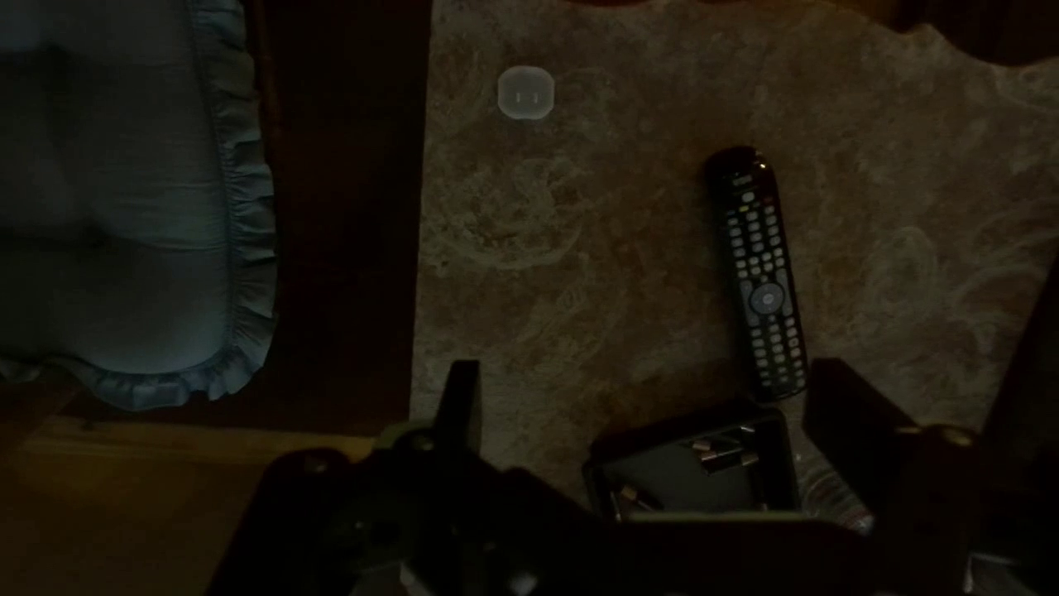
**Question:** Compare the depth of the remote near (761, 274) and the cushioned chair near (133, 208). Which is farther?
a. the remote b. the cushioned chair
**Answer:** b

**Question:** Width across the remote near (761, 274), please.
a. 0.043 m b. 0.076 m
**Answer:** a

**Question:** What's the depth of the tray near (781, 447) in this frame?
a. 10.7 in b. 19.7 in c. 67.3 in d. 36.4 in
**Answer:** b

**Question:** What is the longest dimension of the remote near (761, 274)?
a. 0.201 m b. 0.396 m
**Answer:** a

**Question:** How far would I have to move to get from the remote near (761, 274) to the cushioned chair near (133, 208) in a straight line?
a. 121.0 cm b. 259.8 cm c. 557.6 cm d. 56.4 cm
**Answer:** d

